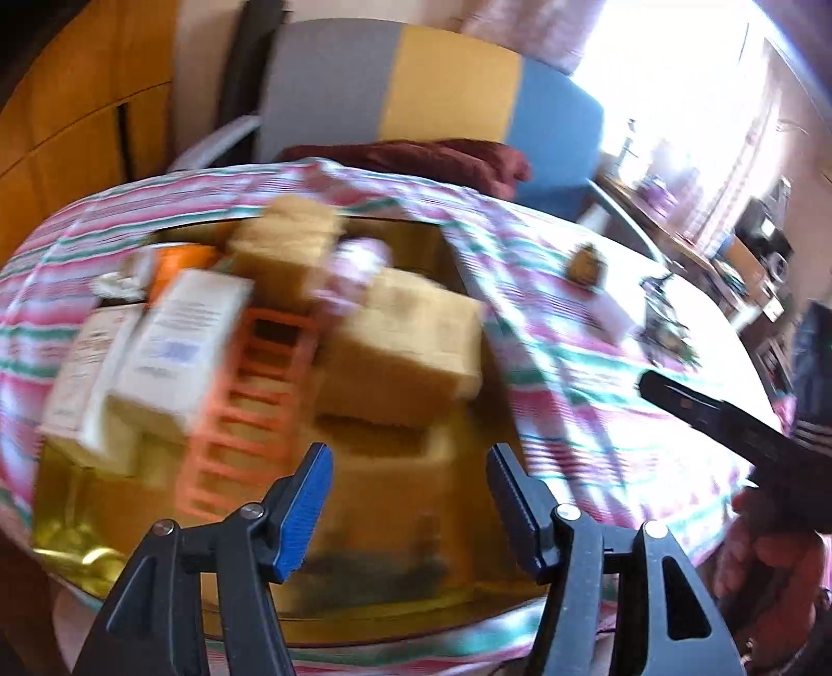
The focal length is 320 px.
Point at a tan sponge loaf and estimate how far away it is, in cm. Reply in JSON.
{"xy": [405, 355], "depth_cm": 14.5}
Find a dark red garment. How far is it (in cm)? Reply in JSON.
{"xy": [478, 163], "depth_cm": 56.0}
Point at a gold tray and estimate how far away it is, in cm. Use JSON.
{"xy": [408, 550], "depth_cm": 15.2}
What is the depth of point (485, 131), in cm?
75.8
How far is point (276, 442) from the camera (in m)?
0.168
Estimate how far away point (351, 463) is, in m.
0.176
